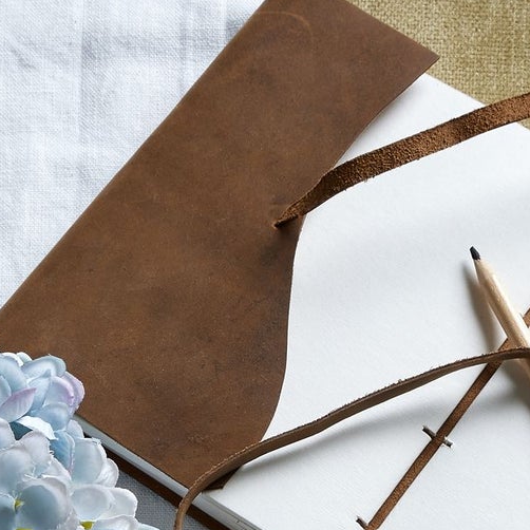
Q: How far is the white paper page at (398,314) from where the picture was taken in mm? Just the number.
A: 787
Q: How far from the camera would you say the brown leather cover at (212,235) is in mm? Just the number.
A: 797
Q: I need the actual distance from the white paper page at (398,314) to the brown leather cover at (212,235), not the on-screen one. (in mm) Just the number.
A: 74
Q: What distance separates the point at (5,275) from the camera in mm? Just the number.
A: 800
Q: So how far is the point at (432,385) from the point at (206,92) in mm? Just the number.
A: 143
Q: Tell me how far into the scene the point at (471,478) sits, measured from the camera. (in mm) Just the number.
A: 768
